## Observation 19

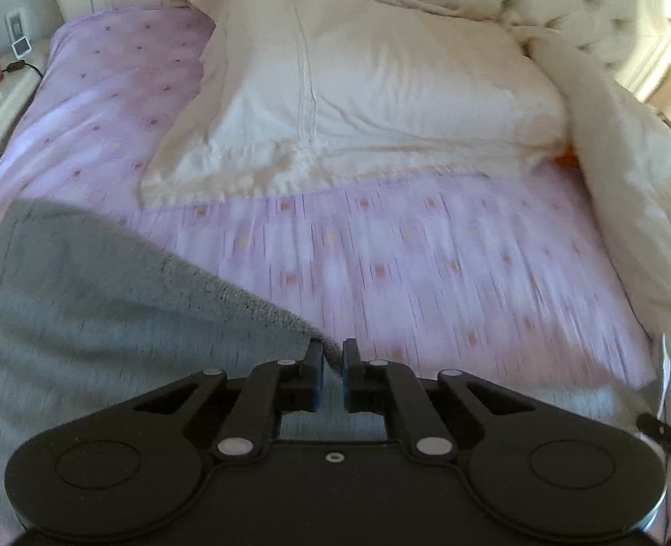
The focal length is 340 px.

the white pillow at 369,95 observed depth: 0.351 meters
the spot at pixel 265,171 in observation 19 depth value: 0.350 meters
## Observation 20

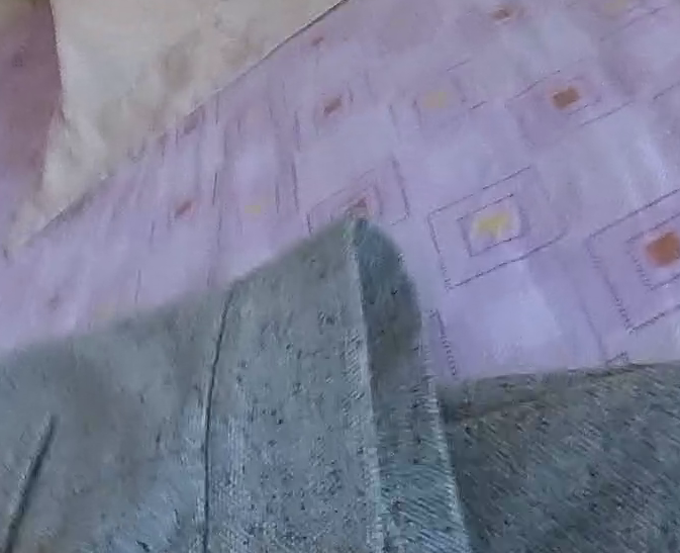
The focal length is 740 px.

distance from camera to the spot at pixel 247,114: 0.385 meters
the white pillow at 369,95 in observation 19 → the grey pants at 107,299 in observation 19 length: 0.337 meters
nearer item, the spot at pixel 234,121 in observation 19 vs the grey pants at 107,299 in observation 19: The grey pants at 107,299 in observation 19
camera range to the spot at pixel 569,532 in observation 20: 0.141 meters
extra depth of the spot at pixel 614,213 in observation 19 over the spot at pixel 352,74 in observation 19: 0.076 meters
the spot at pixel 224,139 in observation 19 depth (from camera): 0.335 meters
